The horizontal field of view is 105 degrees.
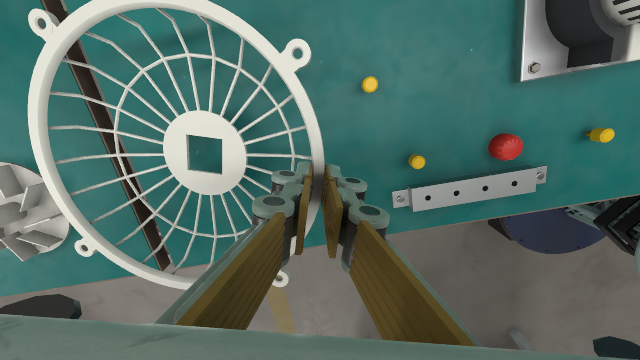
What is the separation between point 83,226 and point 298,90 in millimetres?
245

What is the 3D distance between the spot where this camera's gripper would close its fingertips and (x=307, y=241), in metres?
0.170

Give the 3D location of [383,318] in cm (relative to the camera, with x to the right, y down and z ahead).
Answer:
(2.4, 5.2, 9.2)

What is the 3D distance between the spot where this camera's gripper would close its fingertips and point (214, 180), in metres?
0.130

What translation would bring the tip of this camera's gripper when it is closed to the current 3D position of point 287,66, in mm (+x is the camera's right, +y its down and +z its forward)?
(-22, -90, -18)

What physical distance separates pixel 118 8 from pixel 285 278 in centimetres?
25.3

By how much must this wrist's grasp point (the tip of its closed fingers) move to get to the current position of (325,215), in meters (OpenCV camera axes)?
(0.006, 0.017, -0.029)

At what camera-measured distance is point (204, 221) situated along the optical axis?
1.111 ft

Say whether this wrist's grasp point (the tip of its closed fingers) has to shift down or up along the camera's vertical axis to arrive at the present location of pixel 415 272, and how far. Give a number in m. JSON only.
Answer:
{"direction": "down", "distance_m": 0.024}

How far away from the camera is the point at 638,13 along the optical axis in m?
0.208

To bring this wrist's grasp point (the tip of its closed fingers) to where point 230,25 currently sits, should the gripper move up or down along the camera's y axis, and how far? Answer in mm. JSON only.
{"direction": "up", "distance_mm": 117}

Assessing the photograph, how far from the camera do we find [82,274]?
0.363 meters

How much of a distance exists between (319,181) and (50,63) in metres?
0.232

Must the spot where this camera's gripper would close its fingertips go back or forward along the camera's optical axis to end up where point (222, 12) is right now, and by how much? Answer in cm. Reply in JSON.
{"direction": "back", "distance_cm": 2.5}

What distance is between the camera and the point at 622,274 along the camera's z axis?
51.49 inches

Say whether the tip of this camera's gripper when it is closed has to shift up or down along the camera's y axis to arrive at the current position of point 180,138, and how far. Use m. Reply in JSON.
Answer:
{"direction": "up", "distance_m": 0.050}

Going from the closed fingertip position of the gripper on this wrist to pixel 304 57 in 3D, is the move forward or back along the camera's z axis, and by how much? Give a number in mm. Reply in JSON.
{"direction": "back", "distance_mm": 21}

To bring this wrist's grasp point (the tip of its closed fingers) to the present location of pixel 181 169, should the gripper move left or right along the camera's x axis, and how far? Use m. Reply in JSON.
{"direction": "left", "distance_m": 0.147}

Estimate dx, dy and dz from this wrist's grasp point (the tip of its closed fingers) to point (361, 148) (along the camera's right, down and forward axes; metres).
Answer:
(0.054, -0.047, 0.110)

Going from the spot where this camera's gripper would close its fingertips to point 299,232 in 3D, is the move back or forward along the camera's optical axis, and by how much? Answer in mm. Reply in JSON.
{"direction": "back", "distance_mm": 66}
